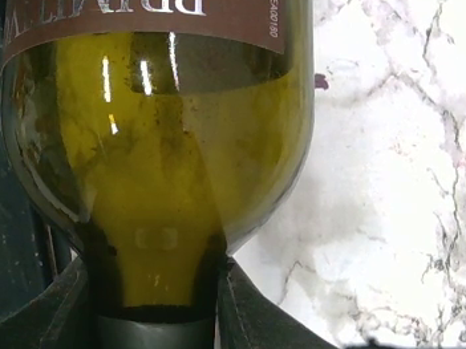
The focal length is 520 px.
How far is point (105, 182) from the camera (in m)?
0.100
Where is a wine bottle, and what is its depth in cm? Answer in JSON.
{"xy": [158, 96], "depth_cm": 9.3}
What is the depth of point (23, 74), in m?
0.102
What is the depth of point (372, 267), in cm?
25.3
